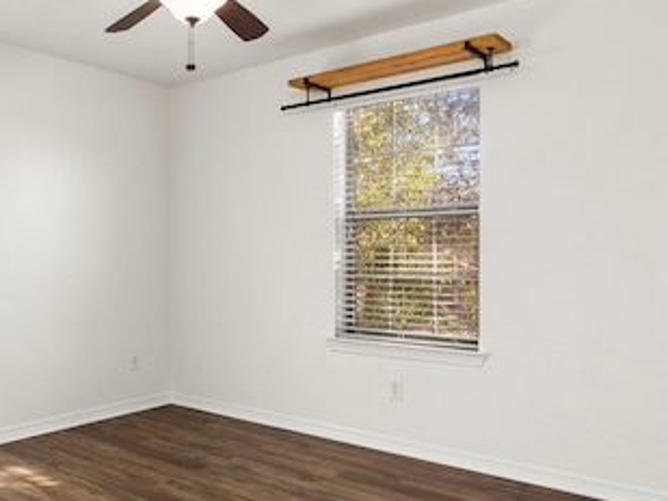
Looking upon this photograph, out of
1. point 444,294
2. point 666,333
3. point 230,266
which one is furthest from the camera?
point 230,266

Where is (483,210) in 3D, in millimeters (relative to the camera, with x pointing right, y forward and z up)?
(813, 3993, 229)

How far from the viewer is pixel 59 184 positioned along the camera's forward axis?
443 cm

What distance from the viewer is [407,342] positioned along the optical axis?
4.27m

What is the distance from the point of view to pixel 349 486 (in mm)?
3596

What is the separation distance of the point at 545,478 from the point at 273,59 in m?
3.17

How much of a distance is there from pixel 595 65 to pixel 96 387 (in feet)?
12.5

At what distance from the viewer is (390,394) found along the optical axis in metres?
4.28

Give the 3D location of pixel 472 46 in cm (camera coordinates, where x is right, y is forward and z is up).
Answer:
(71, 375, 110)

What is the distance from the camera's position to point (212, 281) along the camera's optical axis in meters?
5.11

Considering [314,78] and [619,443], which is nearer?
[619,443]

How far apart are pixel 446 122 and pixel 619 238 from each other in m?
1.15

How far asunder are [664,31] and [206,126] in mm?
3033

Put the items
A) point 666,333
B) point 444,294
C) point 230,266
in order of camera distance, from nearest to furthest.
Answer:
point 666,333 < point 444,294 < point 230,266

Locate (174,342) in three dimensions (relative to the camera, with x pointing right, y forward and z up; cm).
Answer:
(-134, 535, -77)

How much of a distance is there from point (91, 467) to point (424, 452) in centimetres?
199

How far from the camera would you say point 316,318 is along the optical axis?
15.1ft

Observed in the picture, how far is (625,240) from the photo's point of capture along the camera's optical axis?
11.9 ft

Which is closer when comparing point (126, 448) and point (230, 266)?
point (126, 448)

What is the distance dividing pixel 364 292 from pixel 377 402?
27.9 inches

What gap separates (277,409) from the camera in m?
4.77

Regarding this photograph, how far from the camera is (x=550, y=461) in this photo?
380 centimetres

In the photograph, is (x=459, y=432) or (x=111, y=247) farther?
(x=111, y=247)
